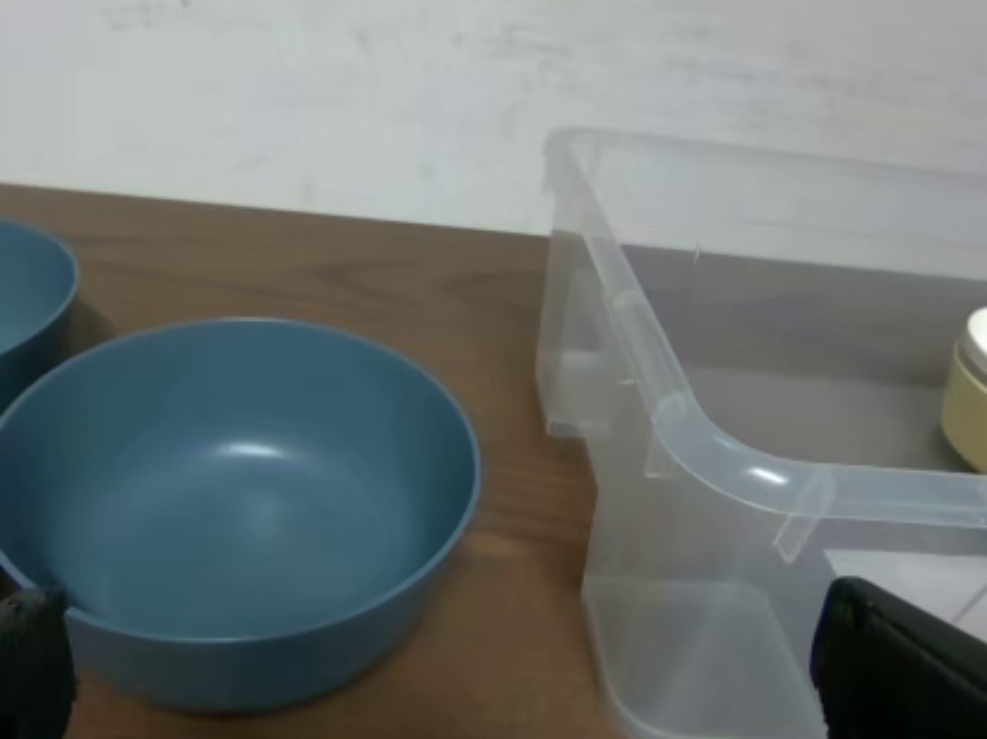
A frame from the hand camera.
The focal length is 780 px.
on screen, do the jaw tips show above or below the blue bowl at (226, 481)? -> The jaw tips appear below the blue bowl at (226, 481) in the frame.
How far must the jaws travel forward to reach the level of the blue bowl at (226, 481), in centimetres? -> 21.0 cm from the fingertips.
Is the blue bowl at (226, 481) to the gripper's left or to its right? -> I'm going with left.
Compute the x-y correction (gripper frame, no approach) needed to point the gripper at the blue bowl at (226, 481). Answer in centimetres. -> Shift 8.8 cm left and 13.0 cm down.
